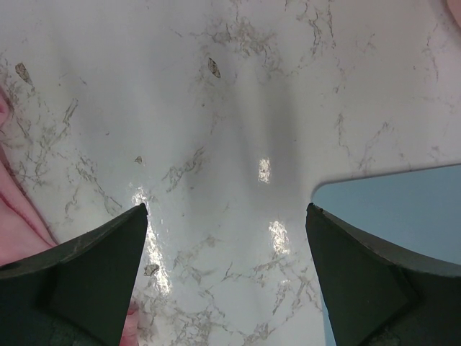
(1) how far from the pink cloth near column 24, row 236 are the gripper tips right now
No need to be exact.
Solution: 16 cm.
